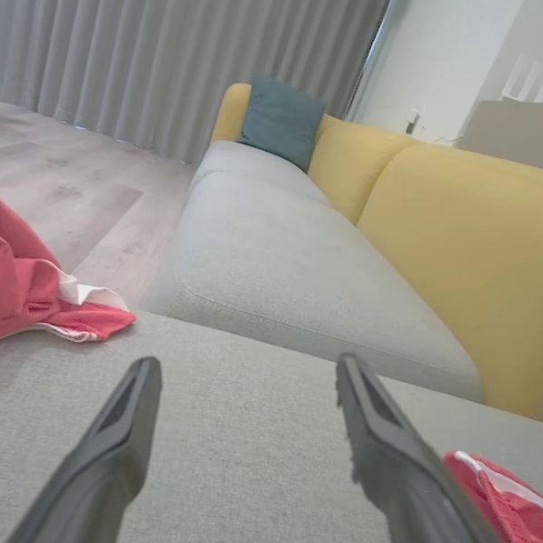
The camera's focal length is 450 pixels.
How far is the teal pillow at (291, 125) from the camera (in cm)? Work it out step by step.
Real span ≈ 42.6 cm
Opposite edges: (248, 106), (315, 136)
Apparent span = √((315 - 248)² + (136 - 106)²) = 73 px
Depth = focal length × real span / apparent span = 450 × 42.6 / 73 = 262.6 cm
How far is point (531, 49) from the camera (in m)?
1.599
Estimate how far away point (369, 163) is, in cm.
169.1
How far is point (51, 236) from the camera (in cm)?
145.5
